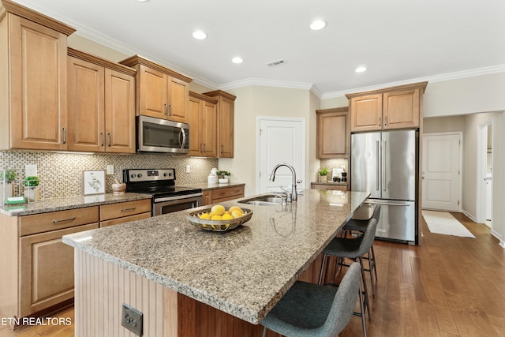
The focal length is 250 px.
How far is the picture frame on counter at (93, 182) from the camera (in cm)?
279.9
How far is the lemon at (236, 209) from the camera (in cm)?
141.6
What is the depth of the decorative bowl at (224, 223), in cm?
123.4
